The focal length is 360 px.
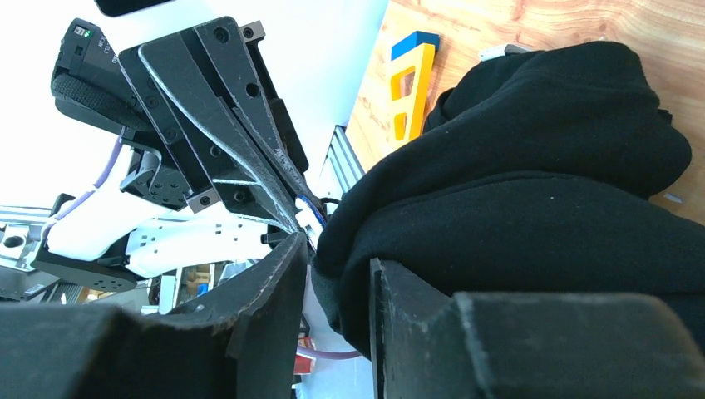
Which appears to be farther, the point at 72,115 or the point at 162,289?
the point at 162,289

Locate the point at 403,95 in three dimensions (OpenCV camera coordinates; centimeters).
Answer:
(7.1, -13.3, 46.4)

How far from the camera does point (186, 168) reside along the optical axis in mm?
212

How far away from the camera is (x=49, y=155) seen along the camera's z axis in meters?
0.66

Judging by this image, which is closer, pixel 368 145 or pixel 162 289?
pixel 368 145

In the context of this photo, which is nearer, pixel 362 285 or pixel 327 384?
pixel 362 285

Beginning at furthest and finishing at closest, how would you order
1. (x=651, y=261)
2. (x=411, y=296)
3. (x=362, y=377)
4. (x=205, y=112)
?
(x=362, y=377) > (x=205, y=112) > (x=651, y=261) > (x=411, y=296)

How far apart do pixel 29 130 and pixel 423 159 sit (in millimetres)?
773

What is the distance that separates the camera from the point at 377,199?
0.14 m

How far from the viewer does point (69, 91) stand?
0.765 ft

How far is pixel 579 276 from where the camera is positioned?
0.12m

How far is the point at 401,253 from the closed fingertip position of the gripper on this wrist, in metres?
0.04

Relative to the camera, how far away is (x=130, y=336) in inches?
1.56

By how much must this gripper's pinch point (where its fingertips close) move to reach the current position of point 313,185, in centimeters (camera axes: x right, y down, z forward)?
(-7.8, -4.5, 68.3)

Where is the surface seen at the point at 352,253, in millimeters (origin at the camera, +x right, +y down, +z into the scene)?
(1, 21, 132)

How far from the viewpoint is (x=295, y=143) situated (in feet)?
0.75

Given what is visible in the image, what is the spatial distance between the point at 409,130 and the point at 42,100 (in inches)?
24.47

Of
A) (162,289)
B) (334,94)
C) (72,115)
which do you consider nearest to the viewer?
(72,115)

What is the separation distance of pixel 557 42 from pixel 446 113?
0.313 feet

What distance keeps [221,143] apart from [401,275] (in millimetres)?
118

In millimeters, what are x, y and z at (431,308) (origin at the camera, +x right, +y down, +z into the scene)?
(17, 23, 73)

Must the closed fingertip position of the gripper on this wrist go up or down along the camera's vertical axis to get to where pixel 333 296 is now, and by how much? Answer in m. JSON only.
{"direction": "down", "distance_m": 0.019}

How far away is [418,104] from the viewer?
0.42 meters

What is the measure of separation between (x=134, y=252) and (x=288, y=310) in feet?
1.41

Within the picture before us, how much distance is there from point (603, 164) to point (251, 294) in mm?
157

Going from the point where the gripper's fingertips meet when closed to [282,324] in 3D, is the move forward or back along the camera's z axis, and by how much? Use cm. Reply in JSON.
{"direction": "back", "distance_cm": 4.6}

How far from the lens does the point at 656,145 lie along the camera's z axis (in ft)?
0.54
